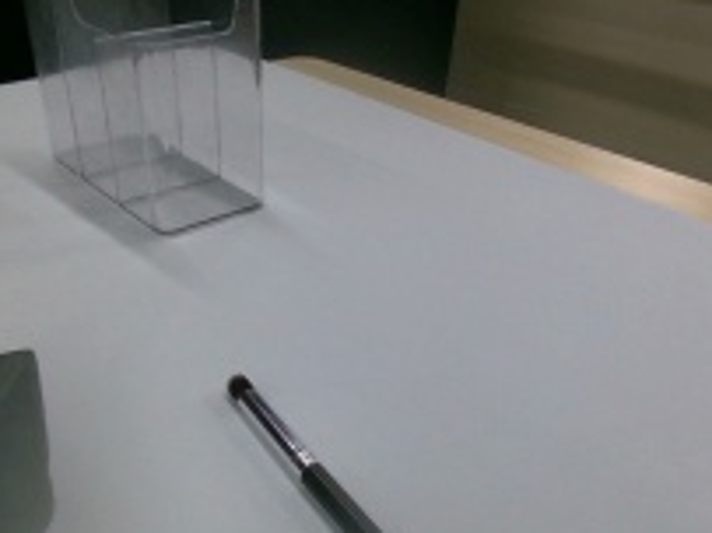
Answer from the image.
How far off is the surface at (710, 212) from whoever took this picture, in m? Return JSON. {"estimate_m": 0.434}
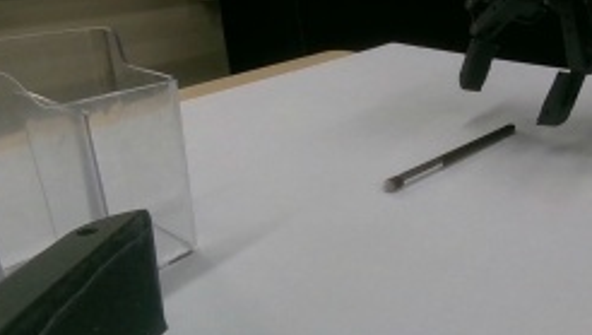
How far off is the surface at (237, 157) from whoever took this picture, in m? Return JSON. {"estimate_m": 0.376}
